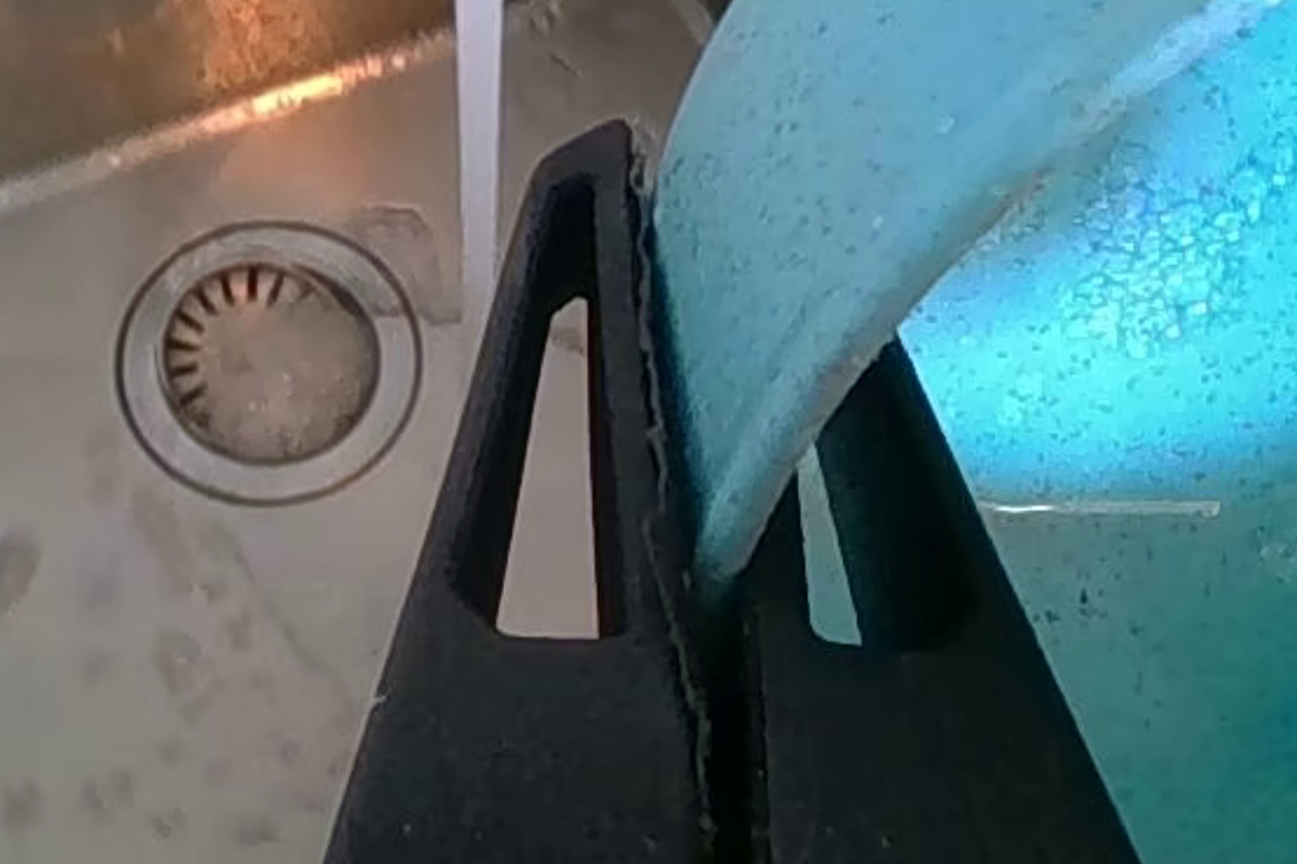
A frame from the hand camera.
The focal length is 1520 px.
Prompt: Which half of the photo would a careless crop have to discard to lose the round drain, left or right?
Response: Left

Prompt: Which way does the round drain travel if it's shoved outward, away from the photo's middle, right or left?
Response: Left

